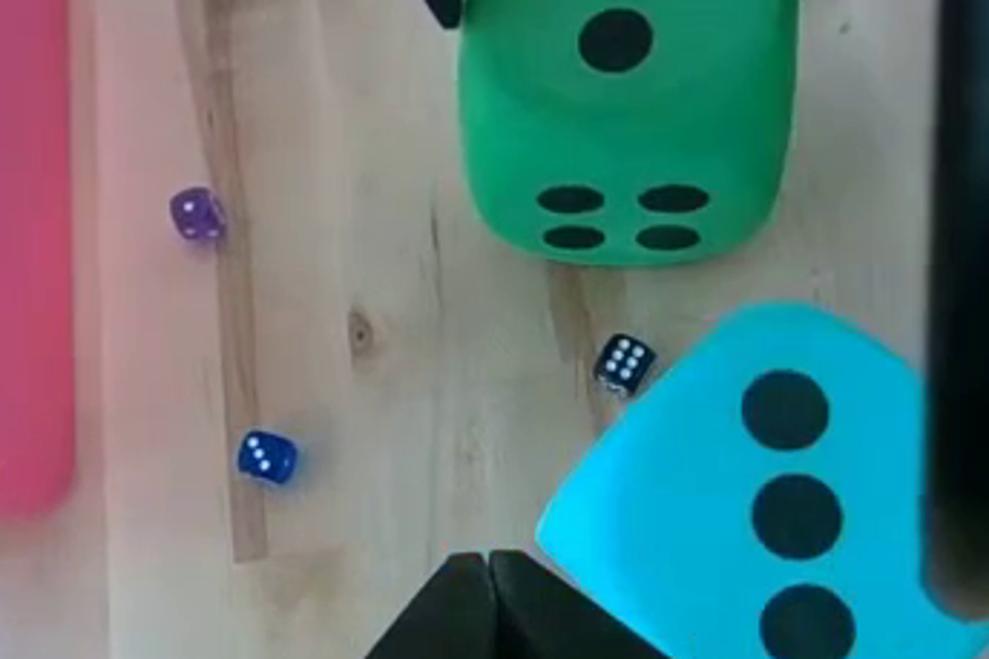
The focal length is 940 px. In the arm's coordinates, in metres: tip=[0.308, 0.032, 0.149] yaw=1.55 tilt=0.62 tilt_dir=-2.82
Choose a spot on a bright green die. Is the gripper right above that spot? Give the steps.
Bright green die: at (631, 30)
Where the gripper would land: (579, 621)
Offset right in the picture ≈ 0.023 m
Offset up in the picture ≈ 0.131 m
Picture right, in the arm's axes = (cos(yaw), sin(yaw)) = (cos(1.55), sin(1.55)) = (0.021, 1.000)
Picture up, in the arm's axes = (-sin(yaw), cos(yaw)) = (-1.000, 0.021)
Move = offset right × picture right + offset up × picture up = 0.023 × (0.021, 1.000) + 0.131 × (-1.000, 0.021) = (-0.131, 0.026) m
Goal = tip + move = (0.308, 0.032) + (-0.131, 0.026) = (0.177, 0.058) m
Distance to move = √((-0.131)² + 0.026²) = 0.134 m
Lined up (within 0.02 m)? 0.134 ≥ 0.02, so no
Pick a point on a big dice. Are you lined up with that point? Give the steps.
Big dice: at (731, 516)
Where the gripper would land: (579, 621)
Offset right in the picture ≈ 0.036 m
Offset up in the picture ≈ 0.018 m
Picture right, in the arm's axes = (cos(yaw), sin(yaw)) = (cos(1.55), sin(1.55)) = (0.021, 1.000)
Picture up, in the arm's axes = (-sin(yaw), cos(yaw)) = (-1.000, 0.021)
Move = offset right × picture right + offset up × picture up = 0.036 × (0.021, 1.000) + 0.018 × (-1.000, 0.021) = (-0.017, 0.036) m
Goal = tip + move = (0.308, 0.032) + (-0.017, 0.036) = (0.291, 0.068) m
Distance to move = √((-0.017)² + 0.036²) = 0.040 m
Lined up (within 0.02 m)? 0.040 ≥ 0.02, so no
